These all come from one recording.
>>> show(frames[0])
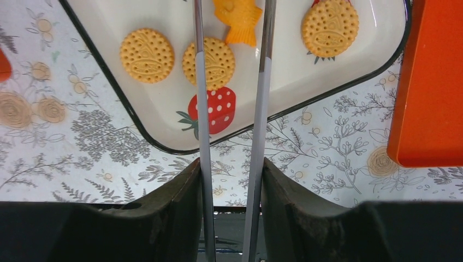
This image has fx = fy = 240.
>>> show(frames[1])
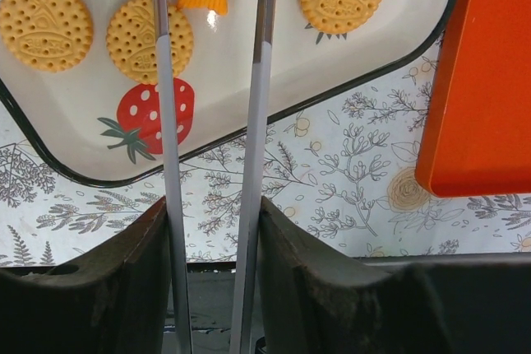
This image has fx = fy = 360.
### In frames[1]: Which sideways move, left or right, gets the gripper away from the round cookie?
right

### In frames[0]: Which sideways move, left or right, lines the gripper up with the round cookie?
left

